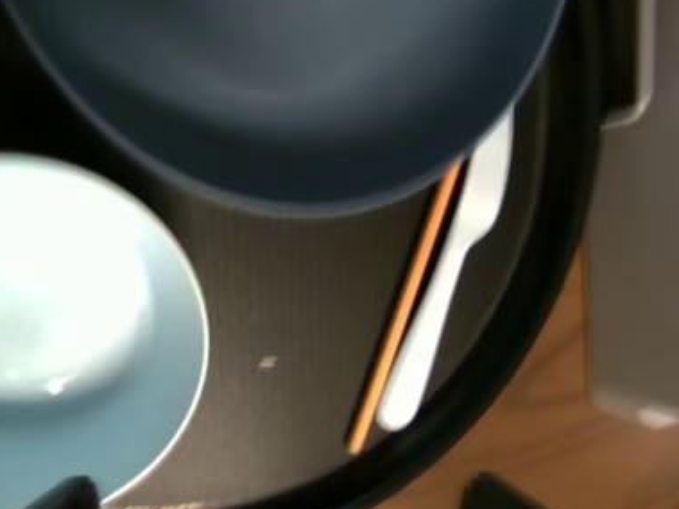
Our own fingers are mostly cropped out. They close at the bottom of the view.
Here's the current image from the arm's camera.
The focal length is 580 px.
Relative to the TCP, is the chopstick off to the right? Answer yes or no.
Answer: yes
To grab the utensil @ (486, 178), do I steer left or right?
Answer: right
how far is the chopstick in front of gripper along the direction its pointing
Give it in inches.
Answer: 6.5 in
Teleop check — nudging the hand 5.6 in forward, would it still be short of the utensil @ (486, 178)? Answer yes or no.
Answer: yes
